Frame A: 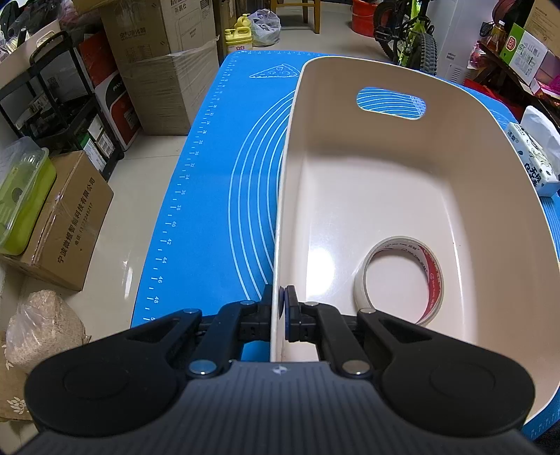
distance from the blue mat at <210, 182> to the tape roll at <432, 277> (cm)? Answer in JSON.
{"result_cm": 25.2}
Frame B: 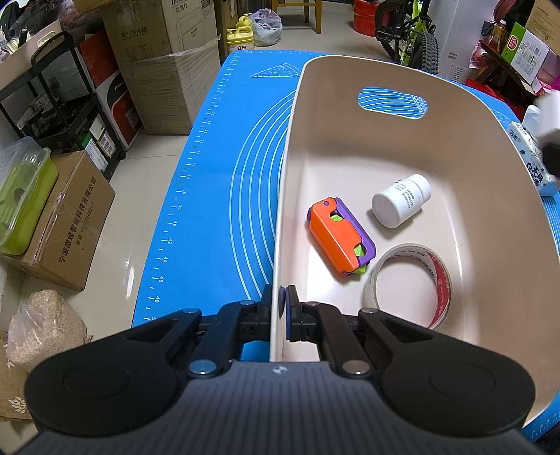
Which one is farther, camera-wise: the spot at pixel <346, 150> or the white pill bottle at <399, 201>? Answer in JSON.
{"result": "spot at pixel <346, 150>"}
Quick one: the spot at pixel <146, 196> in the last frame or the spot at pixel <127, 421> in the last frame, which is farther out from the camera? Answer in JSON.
{"result": "spot at pixel <146, 196> in the last frame"}
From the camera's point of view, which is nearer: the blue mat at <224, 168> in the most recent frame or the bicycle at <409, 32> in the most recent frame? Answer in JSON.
{"result": "blue mat"}
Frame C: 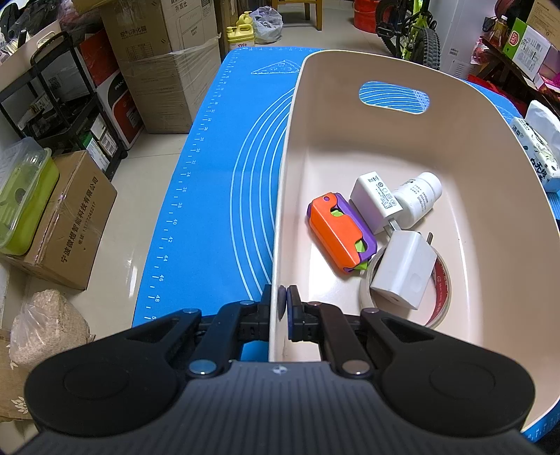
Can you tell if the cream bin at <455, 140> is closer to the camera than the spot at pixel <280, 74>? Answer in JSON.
{"result": true}
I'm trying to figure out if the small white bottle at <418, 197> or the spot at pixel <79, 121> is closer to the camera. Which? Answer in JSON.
{"result": "small white bottle at <418, 197>"}
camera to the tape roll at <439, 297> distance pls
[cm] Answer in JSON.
{"result_cm": 20.1}
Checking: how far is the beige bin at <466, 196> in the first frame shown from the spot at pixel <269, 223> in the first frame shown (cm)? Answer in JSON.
{"result_cm": 22.2}
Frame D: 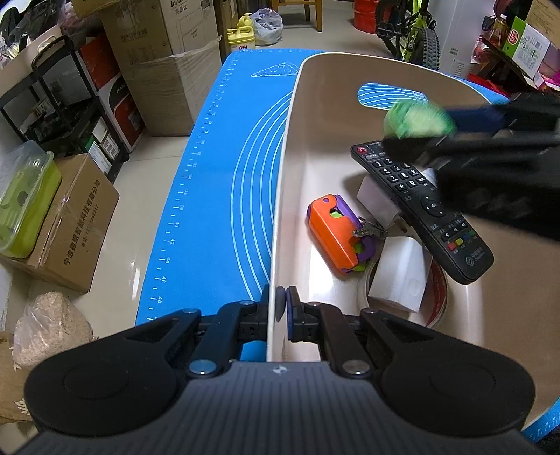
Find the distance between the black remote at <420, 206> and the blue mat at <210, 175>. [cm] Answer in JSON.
{"result_cm": 22.1}
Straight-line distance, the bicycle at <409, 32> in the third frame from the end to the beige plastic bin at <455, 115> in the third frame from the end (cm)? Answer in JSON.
{"result_cm": 83.4}
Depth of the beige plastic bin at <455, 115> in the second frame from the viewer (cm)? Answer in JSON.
{"result_cm": 22.2}
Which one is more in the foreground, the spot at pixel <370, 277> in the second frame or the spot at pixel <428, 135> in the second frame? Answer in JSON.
{"result": "spot at pixel <370, 277> in the second frame"}
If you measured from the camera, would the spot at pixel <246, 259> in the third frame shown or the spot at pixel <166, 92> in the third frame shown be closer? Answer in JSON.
{"result": "spot at pixel <246, 259> in the third frame shown"}
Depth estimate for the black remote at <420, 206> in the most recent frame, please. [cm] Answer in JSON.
{"result_cm": 19.2}
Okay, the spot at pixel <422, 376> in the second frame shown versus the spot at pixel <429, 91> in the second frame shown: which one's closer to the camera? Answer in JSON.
{"result": "spot at pixel <422, 376> in the second frame shown"}
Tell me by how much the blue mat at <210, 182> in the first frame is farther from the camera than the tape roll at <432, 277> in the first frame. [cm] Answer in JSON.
{"result_cm": 6.7}
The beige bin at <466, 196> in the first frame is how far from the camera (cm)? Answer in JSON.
{"result_cm": 23.8}
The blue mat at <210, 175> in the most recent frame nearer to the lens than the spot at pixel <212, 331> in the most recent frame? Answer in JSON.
{"result": false}
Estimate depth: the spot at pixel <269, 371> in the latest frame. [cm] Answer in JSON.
{"result_cm": 5.8}
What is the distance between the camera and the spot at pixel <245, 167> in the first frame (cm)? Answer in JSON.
{"result_cm": 29.2}
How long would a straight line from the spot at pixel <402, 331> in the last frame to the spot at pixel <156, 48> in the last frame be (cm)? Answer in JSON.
{"result_cm": 93.1}
